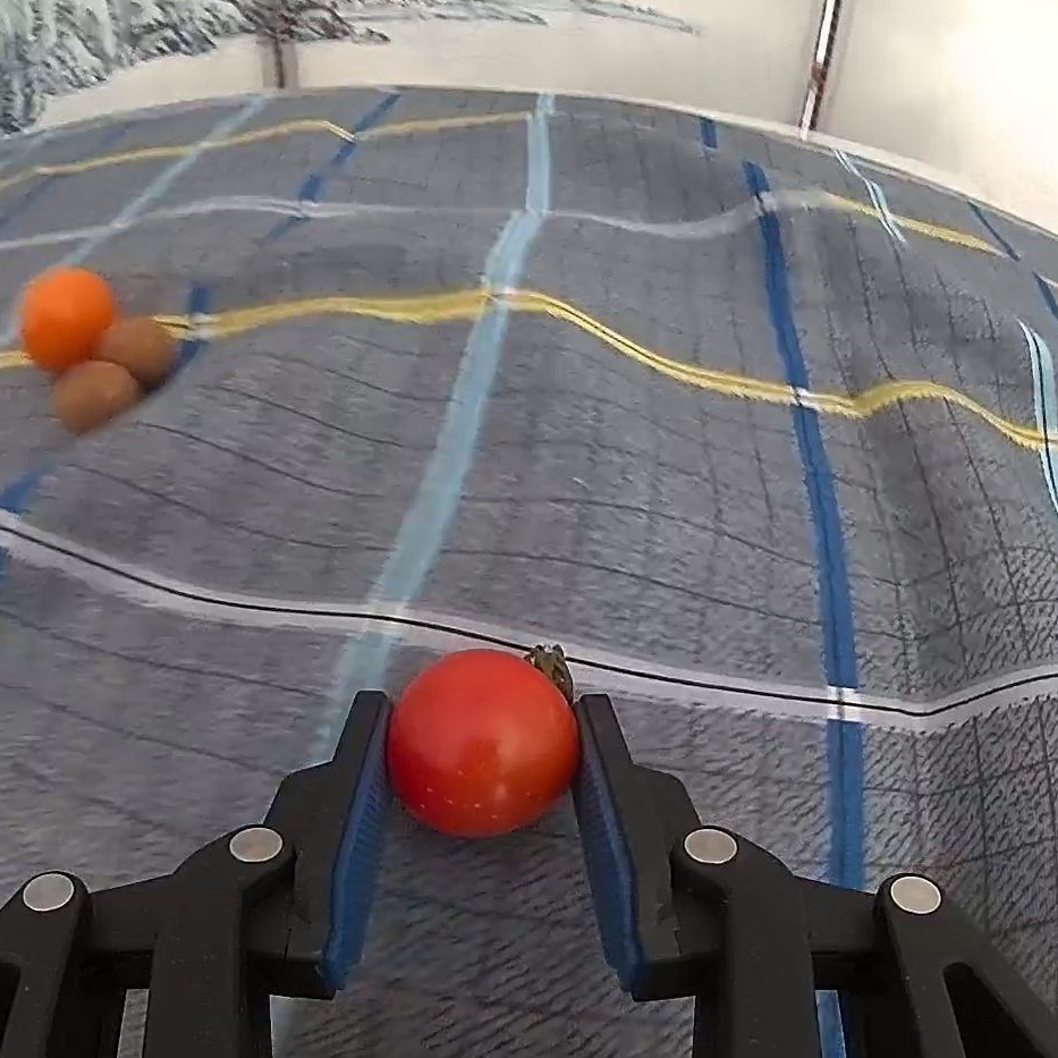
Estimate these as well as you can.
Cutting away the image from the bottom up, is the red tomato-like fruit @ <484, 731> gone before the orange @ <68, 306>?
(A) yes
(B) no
A
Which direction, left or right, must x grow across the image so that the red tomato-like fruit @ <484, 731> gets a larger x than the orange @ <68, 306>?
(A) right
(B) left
A
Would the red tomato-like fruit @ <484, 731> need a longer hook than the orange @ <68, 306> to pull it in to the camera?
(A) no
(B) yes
A
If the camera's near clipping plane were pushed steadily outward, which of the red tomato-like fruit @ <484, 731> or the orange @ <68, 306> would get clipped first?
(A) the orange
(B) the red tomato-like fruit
B
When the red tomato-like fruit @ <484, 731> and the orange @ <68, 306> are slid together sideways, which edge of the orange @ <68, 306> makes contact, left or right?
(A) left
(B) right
B
